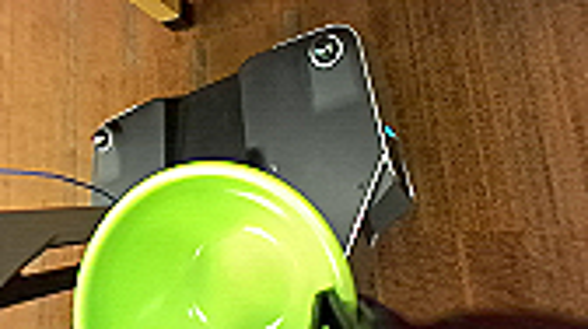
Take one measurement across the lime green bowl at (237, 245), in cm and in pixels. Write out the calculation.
Real span ≈ 12.4 cm
Endpoints: (89, 245), (337, 245)
Span in the image = 337 - 89 = 248 px
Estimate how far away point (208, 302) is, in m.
0.166
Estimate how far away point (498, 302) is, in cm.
63.4
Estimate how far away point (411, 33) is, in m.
0.737
